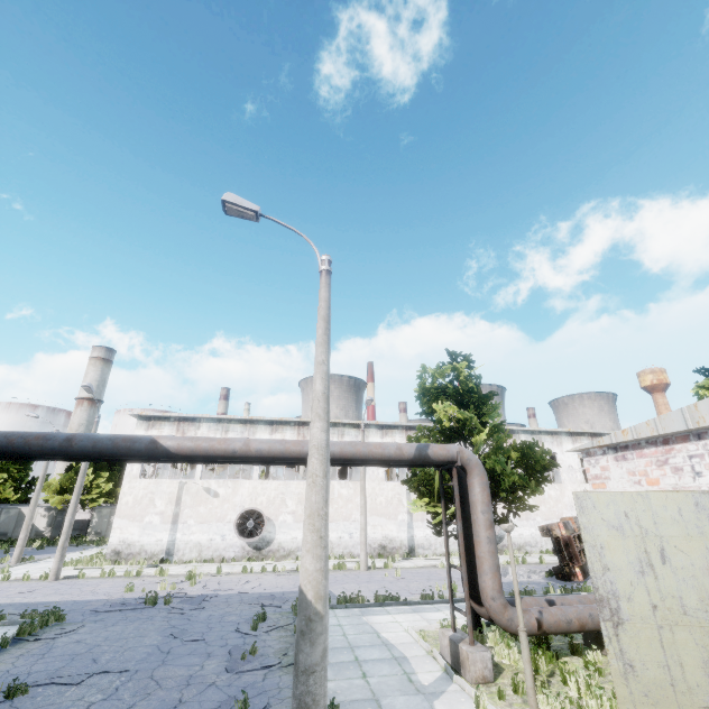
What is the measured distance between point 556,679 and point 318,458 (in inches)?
319

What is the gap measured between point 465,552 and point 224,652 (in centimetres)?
715

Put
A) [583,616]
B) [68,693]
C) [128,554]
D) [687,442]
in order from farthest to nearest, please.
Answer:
1. [128,554]
2. [583,616]
3. [68,693]
4. [687,442]

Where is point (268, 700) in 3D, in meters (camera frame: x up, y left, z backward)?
(-7.23, 1.79, -7.43)

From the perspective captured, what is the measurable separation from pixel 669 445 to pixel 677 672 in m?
3.70

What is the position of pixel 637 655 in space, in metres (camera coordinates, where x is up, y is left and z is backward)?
(-4.12, -3.86, -4.86)

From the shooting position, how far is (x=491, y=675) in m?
8.17

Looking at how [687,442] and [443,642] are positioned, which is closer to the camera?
[687,442]

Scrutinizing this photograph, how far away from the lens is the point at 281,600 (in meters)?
15.0

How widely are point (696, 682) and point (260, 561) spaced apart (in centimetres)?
2508

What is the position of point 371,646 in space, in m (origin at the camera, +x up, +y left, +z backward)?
(-8.40, -0.50, -10.22)

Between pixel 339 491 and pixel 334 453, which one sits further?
pixel 339 491

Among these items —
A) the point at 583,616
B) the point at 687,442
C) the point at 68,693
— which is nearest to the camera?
the point at 687,442

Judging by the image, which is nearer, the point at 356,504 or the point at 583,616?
the point at 583,616

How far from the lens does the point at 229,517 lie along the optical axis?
25.5 metres

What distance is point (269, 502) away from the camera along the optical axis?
86.4ft

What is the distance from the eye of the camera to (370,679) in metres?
8.32

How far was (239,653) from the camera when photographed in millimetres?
9433

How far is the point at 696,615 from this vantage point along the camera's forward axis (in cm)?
491

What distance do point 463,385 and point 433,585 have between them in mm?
11381

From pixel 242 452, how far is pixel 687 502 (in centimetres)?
872

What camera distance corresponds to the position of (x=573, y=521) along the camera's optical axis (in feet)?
72.0

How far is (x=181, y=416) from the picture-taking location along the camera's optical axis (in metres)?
27.3
